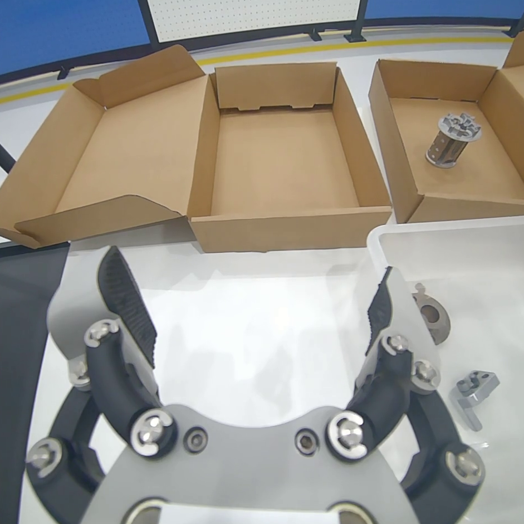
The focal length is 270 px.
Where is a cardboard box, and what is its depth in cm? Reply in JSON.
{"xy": [263, 155], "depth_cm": 40.4}
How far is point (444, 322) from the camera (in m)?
0.25
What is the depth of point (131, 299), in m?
0.10
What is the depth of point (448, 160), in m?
0.35
